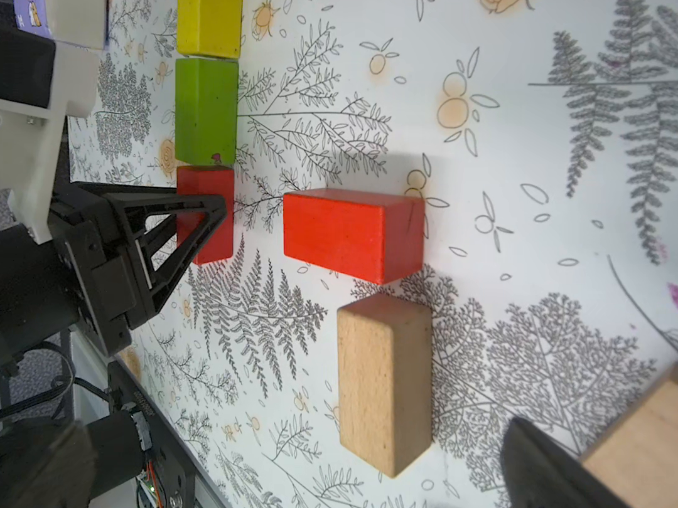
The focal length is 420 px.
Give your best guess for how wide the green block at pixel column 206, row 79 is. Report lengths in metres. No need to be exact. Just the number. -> 0.04
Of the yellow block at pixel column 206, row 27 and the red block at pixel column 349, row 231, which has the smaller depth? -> red block
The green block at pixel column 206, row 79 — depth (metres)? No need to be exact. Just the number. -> 0.26
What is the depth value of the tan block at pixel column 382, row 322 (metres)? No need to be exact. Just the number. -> 0.17
